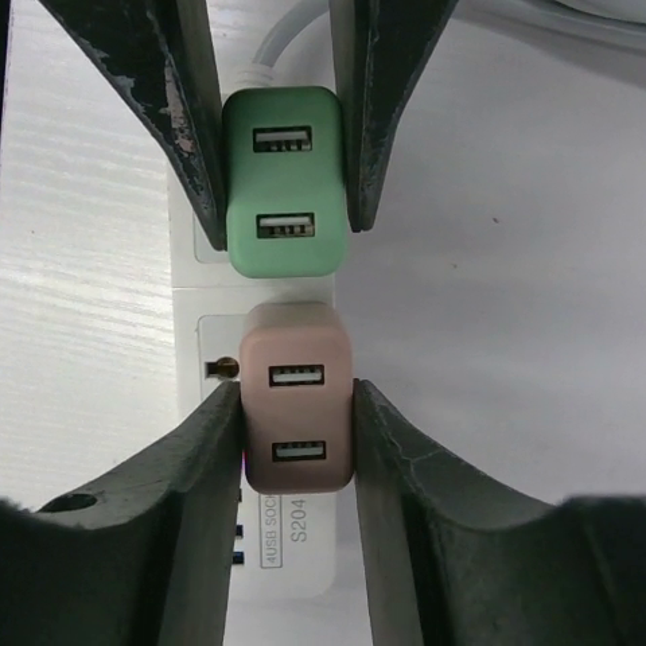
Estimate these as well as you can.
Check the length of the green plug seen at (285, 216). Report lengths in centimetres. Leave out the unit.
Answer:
3.9
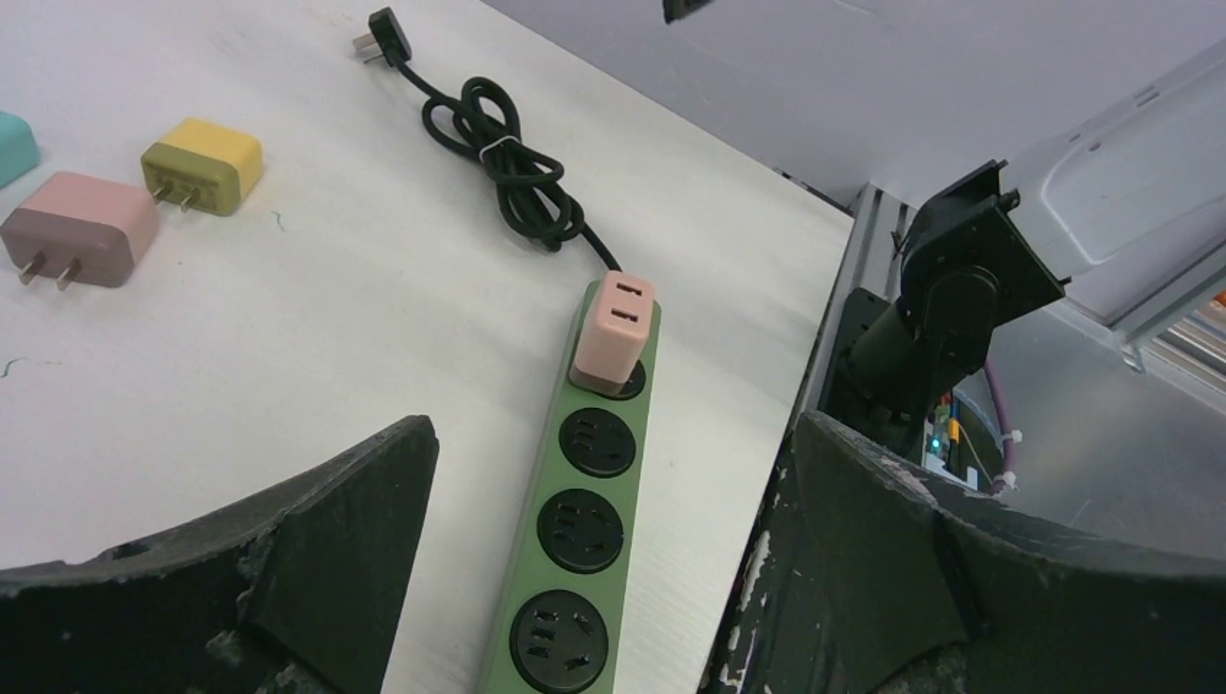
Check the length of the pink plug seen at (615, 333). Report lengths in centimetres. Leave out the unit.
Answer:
5.7
